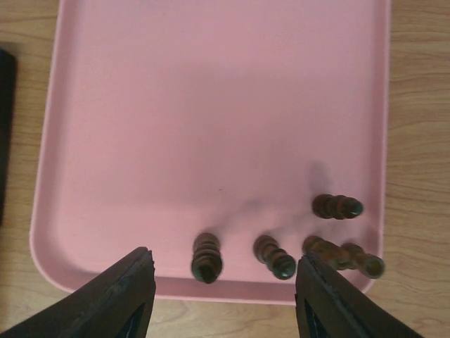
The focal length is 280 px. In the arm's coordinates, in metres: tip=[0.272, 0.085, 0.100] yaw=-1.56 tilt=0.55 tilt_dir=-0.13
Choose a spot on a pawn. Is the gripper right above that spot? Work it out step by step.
Pawn: at (268, 251)
Going straight down, the gripper lands at: (218, 232)
Offset right in the image ≈ 0.029 m
Offset up in the image ≈ -0.008 m
Image right, in the arm's axes = (cos(yaw), sin(yaw)) = (cos(-1.56), sin(-1.56)) = (0.011, -1.000)
Image up, in the arm's axes = (-sin(yaw), cos(yaw)) = (1.000, 0.011)
Move = offset right × image right + offset up × image up = 0.029 × (0.011, -1.000) + (-0.008) × (1.000, 0.011) = (-0.008, -0.029) m
Goal = tip + move = (0.272, 0.085) + (-0.008, -0.029) = (0.264, 0.056) m
Distance to move = √((-0.008)² + (-0.029)²) = 0.030 m
Lined up (within 0.02 m)? 0.030 ≥ 0.02, so no
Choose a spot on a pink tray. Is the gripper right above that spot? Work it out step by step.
Pink tray: at (199, 115)
Going straight down, the gripper lands at: (218, 232)
Offset right in the image ≈ -0.013 m
Offset up in the image ≈ 0.078 m
Image right, in the arm's axes = (cos(yaw), sin(yaw)) = (cos(-1.56), sin(-1.56)) = (0.011, -1.000)
Image up, in the arm's axes = (-sin(yaw), cos(yaw)) = (1.000, 0.011)
Move = offset right × image right + offset up × image up = -0.013 × (0.011, -1.000) + 0.078 × (1.000, 0.011) = (0.078, 0.014) m
Goal = tip + move = (0.272, 0.085) + (0.078, 0.014) = (0.350, 0.099) m
Distance to move = √(0.078² + 0.014²) = 0.079 m
Lined up (within 0.02 m)? 0.079 ≥ 0.02, so no
